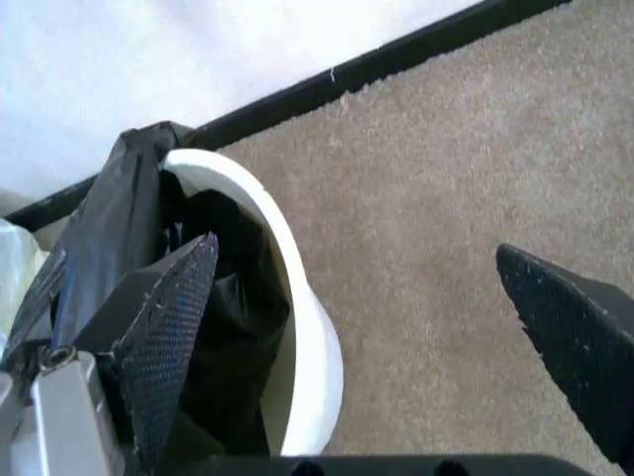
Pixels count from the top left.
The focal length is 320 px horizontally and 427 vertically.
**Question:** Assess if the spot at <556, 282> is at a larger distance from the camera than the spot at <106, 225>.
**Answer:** No.

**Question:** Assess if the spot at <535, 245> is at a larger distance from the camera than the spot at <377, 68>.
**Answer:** No.

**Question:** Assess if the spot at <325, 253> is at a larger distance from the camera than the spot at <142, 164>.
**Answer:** Yes.

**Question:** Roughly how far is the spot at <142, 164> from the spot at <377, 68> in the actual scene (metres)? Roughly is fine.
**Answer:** Approx. 0.41 metres.

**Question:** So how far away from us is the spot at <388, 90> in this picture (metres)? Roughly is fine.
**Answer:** Approx. 0.54 metres.

